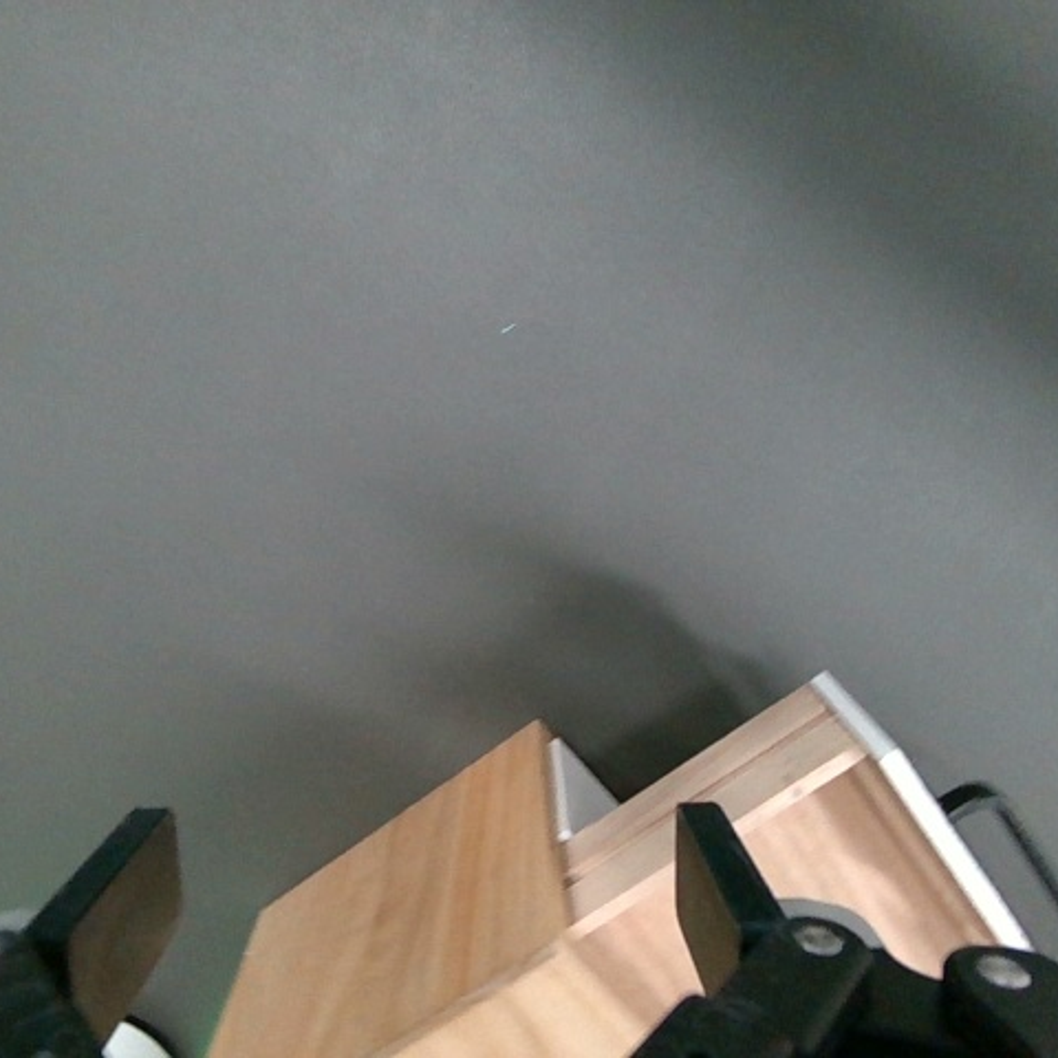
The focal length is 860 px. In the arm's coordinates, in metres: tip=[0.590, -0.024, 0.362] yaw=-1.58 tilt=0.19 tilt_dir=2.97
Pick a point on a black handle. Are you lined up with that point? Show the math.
Black handle: at (970, 799)
Spot straight below the gripper: (485, 476)
Error right in the picture ≈ 0.236 m
Error up in the picture ≈ -0.132 m
Picture right, in the arm's axes = (cos(yaw), sin(yaw)) = (cos(-1.58), sin(-1.58)) = (-0.009, -1.000)
Picture up, in the arm's axes = (-sin(yaw), cos(yaw)) = (1.000, -0.009)
Move = error right × picture right + error up × picture up = 0.236 × (-0.009, -1.000) + (-0.132) × (1.000, -0.009) = (-0.134, -0.235) m
New position = tip + move = (0.590, -0.024) + (-0.134, -0.235) = (0.456, -0.259) m
Distance to move = √((-0.134)² + (-0.235)²) = 0.271 m
Lined up (within 0.02 m)? 0.271 ≥ 0.02, so no
